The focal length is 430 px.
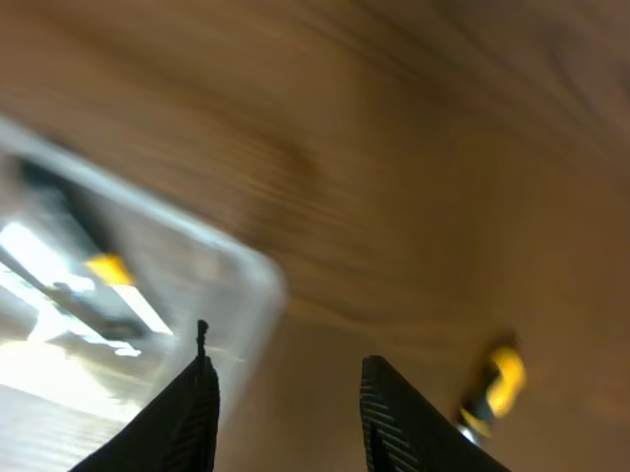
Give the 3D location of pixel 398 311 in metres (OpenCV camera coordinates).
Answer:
(0.066, 0.061, 0.347)

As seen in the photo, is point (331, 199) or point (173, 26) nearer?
point (173, 26)

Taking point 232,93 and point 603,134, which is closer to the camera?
point 232,93

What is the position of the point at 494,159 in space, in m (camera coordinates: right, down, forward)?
(0.140, -0.060, 0.343)

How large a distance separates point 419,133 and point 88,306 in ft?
0.882

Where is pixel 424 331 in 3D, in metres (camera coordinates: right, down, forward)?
(0.090, 0.078, 0.357)

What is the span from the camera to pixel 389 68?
1.010ft

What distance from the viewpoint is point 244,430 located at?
333 millimetres

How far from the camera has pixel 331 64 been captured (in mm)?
297

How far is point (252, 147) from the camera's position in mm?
294

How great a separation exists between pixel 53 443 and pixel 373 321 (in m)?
0.256

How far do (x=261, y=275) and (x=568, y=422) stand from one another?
0.334 m

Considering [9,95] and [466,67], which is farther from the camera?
[466,67]

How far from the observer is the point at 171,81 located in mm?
272

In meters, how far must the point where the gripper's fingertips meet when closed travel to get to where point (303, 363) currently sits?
0.250

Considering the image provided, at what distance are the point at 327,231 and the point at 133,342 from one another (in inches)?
6.40

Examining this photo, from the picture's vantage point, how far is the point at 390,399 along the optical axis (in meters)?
0.075

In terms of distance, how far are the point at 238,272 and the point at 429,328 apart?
166mm

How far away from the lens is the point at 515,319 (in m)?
0.378

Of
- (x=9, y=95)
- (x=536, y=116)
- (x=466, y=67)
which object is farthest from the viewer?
(x=536, y=116)

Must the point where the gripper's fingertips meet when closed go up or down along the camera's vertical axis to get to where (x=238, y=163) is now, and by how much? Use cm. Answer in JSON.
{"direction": "up", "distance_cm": 8.5}

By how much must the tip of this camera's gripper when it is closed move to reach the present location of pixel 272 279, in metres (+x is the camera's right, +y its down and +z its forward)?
(-0.026, -0.002, 0.221)

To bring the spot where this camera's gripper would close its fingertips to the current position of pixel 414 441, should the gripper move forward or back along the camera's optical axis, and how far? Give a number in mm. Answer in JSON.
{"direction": "back", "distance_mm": 31}

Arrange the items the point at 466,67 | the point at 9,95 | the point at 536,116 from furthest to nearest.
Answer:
the point at 536,116
the point at 466,67
the point at 9,95

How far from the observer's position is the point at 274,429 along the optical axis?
34.0 cm

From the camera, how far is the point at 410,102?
1.039 ft

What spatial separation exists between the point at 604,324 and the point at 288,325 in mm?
296
